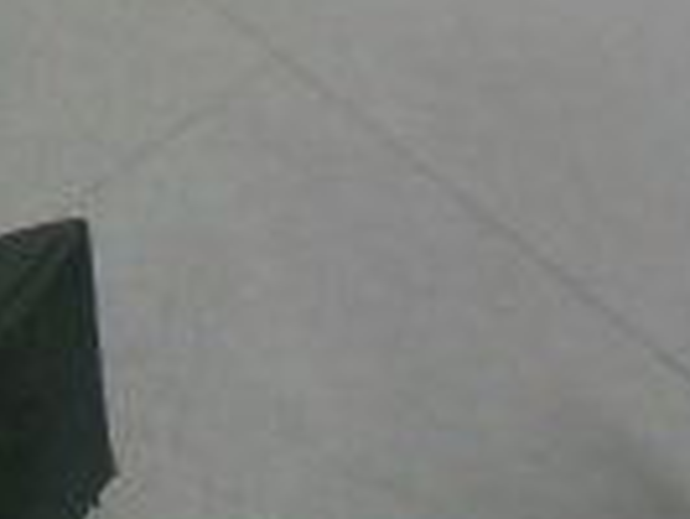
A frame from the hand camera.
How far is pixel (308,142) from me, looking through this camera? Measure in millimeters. Estimated at 158 mm.
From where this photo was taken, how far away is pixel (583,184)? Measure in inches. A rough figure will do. Around 6 in.
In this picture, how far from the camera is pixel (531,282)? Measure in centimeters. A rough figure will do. It's about 15 cm away.
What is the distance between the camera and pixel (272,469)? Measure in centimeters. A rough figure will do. Pixel (272,469) sits about 13 cm away.
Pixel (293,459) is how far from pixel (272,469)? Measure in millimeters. Somewhere around 3 mm.
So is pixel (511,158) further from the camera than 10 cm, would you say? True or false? True
